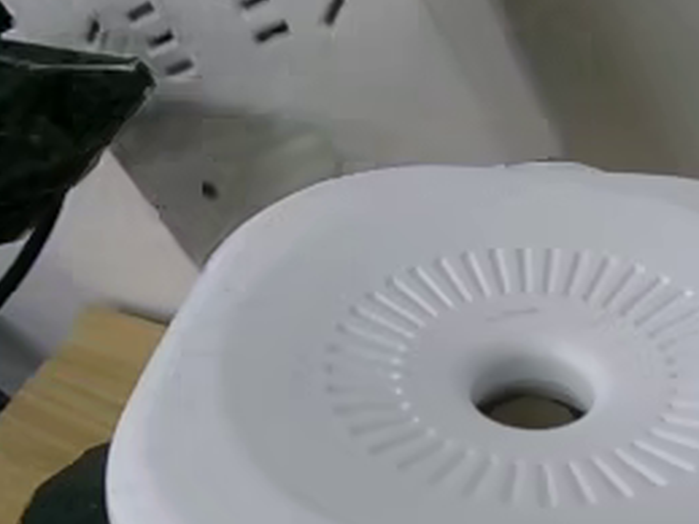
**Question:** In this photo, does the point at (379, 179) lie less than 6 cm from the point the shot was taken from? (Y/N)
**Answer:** N

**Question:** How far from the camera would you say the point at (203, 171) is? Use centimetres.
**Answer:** about 25.7 cm

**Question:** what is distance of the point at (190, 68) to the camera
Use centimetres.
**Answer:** about 23.9 cm

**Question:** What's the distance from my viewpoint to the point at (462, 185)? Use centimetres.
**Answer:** about 9.5 cm

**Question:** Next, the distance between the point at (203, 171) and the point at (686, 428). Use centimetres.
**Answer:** about 19.9 cm

